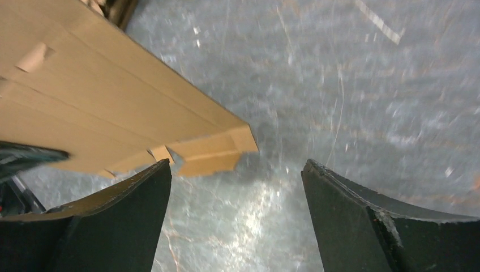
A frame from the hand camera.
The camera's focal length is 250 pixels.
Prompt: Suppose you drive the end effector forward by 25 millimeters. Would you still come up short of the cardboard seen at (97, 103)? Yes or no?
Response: Yes.

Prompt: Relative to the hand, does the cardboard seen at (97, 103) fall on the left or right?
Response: Left.

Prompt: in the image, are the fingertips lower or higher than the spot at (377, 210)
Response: Higher.

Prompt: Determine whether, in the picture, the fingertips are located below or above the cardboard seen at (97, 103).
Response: Below.

